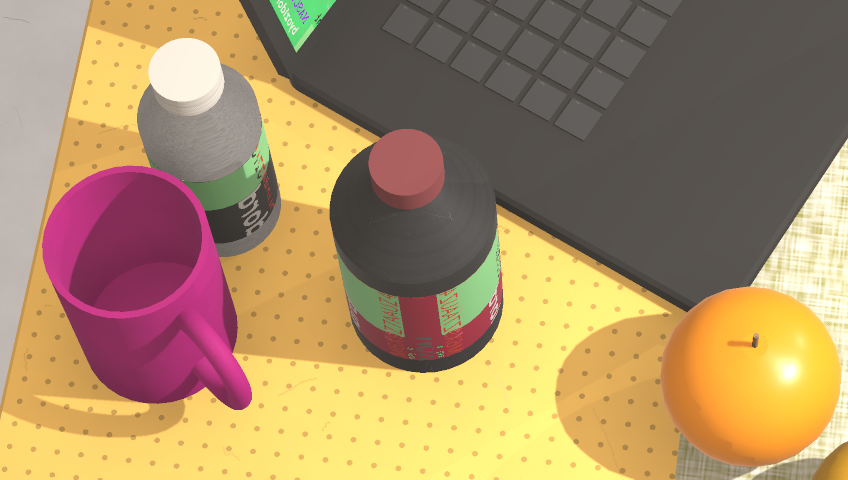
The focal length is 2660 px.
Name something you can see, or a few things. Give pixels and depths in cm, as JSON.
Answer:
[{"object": "mug", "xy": [137, 265], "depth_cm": 120.7}]

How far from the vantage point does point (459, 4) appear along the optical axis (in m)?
1.25

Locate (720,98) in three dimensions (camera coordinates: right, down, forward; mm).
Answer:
(135, -65, 1217)

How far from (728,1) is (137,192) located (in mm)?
295

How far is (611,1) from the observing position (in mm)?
1240

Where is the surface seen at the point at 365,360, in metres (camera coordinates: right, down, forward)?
(-0.026, 0.054, 1.187)

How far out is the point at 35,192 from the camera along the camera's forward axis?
1.93 meters

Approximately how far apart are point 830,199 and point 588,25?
13.8 centimetres

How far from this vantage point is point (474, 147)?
1.21 meters

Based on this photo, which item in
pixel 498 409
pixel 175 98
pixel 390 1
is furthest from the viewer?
pixel 390 1

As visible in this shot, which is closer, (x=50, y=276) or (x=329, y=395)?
(x=50, y=276)

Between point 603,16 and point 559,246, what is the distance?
0.11 meters

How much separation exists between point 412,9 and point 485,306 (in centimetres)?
16.9

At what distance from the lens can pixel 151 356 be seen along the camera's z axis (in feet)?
3.72

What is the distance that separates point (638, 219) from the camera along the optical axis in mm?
1194

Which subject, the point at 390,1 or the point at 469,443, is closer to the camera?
the point at 469,443

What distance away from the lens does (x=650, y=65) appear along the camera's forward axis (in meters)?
1.23

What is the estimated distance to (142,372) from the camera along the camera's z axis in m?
1.15
